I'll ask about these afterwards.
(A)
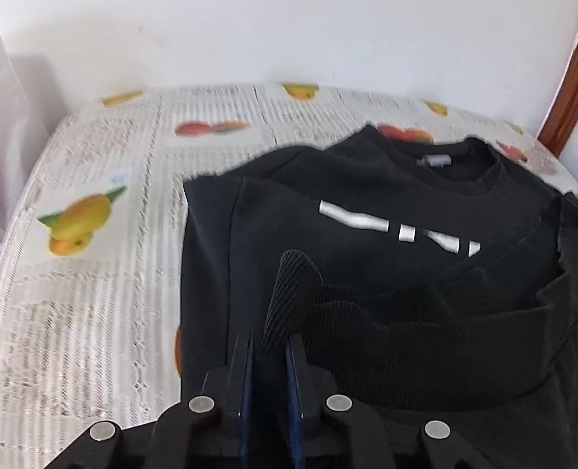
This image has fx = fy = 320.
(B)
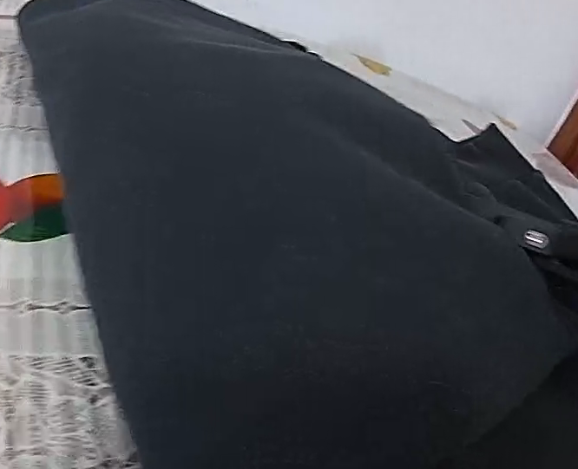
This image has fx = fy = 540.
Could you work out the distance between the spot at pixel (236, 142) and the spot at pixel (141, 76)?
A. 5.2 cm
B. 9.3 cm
A
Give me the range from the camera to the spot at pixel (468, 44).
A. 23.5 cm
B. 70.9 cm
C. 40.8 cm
B
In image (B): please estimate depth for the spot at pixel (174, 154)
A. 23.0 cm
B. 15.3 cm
B
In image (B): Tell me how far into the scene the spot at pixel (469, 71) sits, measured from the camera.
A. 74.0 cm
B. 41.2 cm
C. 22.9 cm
A
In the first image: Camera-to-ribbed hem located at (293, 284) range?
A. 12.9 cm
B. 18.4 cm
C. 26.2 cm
A
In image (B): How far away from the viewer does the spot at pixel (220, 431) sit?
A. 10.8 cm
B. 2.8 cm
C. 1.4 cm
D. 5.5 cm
A
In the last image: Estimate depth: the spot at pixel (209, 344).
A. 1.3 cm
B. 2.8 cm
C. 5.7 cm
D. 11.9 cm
D
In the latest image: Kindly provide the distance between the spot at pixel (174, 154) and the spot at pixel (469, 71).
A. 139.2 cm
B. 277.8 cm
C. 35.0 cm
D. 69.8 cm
D
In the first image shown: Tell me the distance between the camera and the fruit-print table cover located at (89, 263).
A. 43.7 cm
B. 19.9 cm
B
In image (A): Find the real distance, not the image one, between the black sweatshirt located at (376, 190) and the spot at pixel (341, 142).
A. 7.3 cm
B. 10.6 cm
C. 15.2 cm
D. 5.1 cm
A
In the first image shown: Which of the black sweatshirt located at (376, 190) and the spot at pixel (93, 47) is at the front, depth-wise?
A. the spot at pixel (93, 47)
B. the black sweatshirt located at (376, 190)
B
